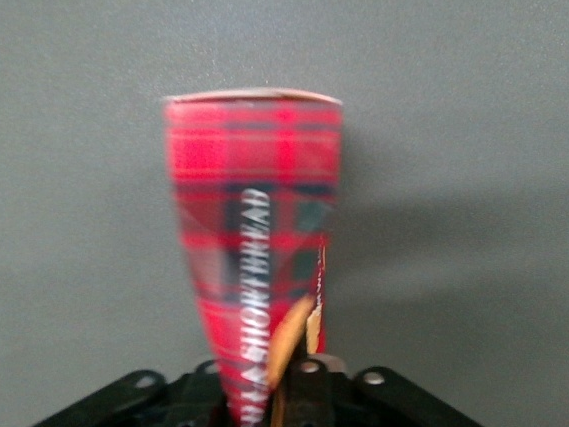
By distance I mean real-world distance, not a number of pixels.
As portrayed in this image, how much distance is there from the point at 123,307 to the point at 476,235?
186 mm

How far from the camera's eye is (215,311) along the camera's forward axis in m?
0.114

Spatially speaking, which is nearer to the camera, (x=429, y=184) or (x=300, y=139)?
(x=300, y=139)

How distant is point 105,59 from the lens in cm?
18.8

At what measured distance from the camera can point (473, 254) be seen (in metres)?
0.192

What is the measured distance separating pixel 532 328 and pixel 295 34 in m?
0.189

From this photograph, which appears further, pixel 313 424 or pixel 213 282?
pixel 213 282

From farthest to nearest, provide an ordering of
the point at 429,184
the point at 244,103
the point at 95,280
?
1. the point at 95,280
2. the point at 429,184
3. the point at 244,103

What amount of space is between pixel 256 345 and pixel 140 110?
0.135 metres

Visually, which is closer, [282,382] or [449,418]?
[449,418]

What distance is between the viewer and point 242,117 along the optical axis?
0.357 feet

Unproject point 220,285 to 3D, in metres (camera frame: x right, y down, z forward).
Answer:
(-0.018, 0.021, 0.113)

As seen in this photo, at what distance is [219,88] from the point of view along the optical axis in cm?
18.7

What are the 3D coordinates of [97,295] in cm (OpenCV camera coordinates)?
(-9.9, 4.4, 20.9)

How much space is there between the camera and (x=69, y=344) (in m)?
0.215

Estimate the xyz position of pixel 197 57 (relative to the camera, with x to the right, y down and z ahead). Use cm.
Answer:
(-4.1, -7.5, 18.5)

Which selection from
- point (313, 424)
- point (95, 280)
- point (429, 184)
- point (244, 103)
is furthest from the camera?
point (95, 280)

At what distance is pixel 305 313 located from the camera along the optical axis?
121 millimetres

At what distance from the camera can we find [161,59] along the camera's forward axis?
18.6 centimetres

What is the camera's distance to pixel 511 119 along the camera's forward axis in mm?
180

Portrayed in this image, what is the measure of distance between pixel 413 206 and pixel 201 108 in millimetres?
121

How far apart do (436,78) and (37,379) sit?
26.4 centimetres

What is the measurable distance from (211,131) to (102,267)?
0.436 feet
